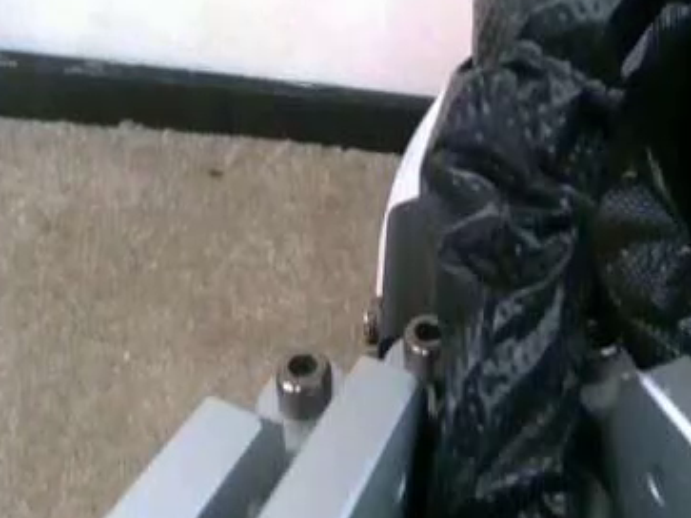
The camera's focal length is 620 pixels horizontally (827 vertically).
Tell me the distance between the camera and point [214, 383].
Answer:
That's 45.6 cm.
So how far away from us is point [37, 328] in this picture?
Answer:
Roughly 46.3 cm.
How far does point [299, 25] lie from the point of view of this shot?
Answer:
Maybe 45.7 cm.
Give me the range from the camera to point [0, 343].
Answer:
Estimated at 45.8 cm.
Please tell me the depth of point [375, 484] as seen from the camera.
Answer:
Its depth is about 7.5 cm.
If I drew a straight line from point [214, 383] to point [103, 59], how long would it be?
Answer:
roughly 20.8 cm
